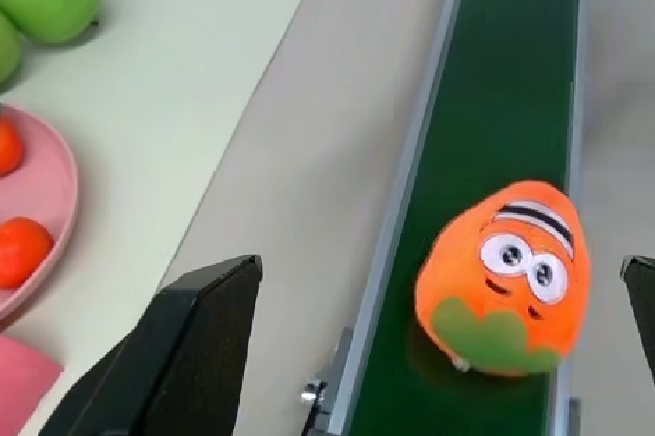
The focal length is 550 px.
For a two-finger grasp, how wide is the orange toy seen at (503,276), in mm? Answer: My estimate is 66 mm.
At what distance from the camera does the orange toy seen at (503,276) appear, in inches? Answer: I'd estimate 7.7 in.
